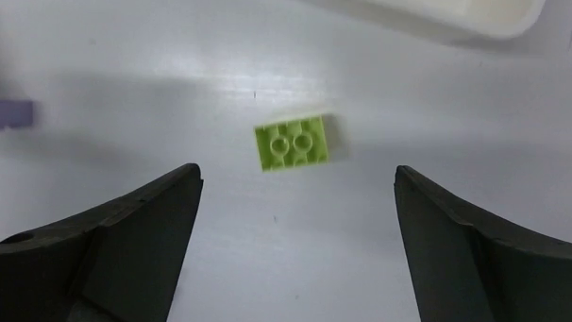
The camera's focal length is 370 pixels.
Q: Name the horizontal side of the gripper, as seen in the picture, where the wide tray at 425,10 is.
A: right
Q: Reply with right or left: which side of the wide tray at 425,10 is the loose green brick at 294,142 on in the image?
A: left
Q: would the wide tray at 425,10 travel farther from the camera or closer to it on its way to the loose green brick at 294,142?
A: farther
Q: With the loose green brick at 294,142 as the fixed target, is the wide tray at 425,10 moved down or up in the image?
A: down
